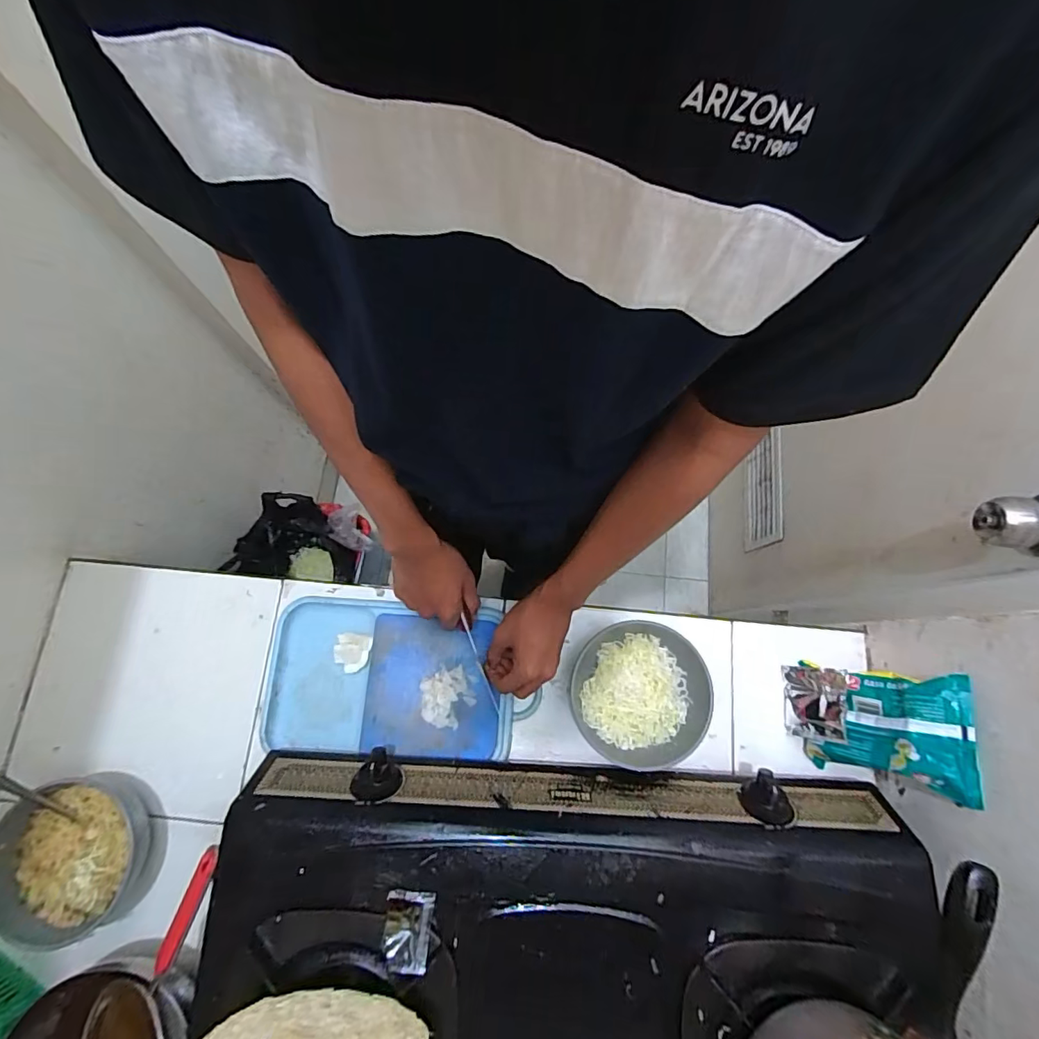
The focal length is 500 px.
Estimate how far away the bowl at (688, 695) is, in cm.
60.8
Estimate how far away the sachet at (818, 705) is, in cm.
60.1
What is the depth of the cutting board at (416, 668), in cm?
62.1
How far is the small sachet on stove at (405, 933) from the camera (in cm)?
45.9
